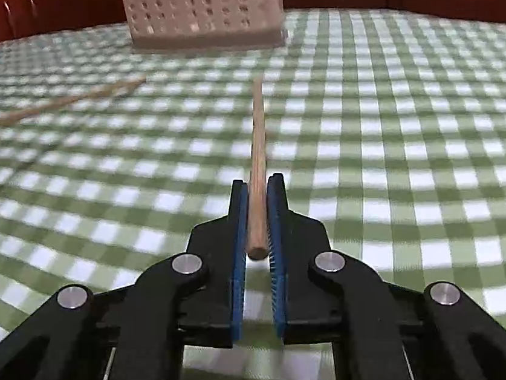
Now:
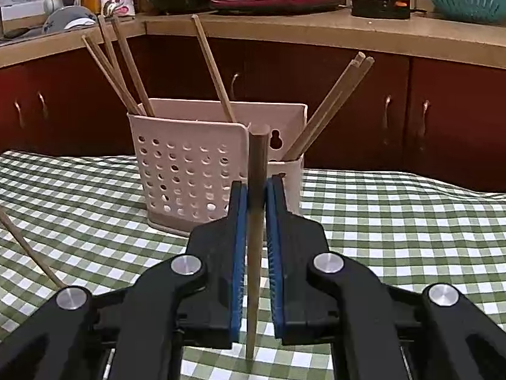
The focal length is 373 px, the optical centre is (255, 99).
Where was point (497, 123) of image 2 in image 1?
out of view
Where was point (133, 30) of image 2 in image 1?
out of view
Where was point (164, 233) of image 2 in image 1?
[149, 58]
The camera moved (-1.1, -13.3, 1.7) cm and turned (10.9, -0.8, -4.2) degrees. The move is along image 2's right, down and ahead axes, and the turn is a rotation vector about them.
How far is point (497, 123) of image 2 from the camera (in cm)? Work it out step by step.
Match in image 1: out of view, so can't triangulate
Depth ~ 54.0 cm
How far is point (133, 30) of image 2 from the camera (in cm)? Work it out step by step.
Match in image 1: out of view, so can't triangulate
Depth ~ 97.4 cm
